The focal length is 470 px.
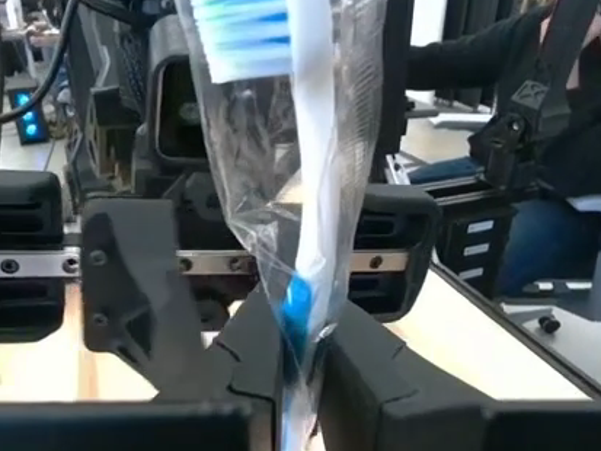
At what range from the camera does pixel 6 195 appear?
159mm

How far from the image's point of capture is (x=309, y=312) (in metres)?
0.088

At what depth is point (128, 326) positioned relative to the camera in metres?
0.165

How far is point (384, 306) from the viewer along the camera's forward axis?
0.698ft

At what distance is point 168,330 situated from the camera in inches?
6.44

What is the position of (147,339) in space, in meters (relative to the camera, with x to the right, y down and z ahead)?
(-0.055, 0.041, 0.164)

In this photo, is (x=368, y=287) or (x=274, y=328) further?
(x=368, y=287)

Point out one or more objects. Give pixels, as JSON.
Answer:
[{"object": "wrapped blue-and-white toothbrush", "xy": [283, 115]}]

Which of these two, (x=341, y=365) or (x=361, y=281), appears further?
(x=361, y=281)

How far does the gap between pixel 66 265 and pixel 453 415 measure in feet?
0.548

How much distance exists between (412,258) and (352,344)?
0.451 ft

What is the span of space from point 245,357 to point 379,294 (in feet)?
0.483

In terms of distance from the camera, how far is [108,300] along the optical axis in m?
0.164

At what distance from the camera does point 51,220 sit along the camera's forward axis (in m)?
0.170

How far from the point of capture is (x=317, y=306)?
3.59 inches

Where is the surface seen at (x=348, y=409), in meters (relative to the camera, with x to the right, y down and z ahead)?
(0.007, 0.028, 0.073)

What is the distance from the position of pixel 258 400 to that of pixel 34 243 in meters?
0.150

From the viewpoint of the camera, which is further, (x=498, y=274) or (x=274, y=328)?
(x=498, y=274)
